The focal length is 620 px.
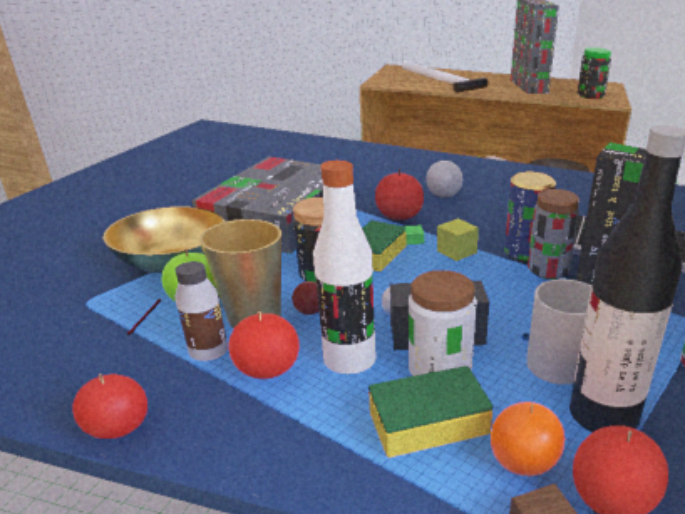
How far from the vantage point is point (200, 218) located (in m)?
1.011

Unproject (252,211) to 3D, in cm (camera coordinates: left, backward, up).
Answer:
(12.6, -97.2, 6.4)

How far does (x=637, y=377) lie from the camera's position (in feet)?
1.789

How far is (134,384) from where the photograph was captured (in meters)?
0.644

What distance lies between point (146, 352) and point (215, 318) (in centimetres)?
10.3

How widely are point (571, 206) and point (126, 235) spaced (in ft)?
2.082

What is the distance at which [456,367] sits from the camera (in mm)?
640

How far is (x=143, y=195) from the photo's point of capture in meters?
1.209

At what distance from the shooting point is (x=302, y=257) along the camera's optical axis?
2.861ft

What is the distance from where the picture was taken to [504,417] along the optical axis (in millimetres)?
539

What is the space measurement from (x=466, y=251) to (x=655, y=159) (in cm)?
46.8

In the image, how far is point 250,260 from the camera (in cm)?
73.7

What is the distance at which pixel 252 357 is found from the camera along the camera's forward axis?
0.671 meters

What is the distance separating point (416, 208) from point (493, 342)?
0.357 meters

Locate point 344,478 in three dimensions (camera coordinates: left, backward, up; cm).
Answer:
(-0.1, -57.0, -20.5)

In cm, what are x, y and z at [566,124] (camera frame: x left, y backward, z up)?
(-70.6, -192.1, 42.0)
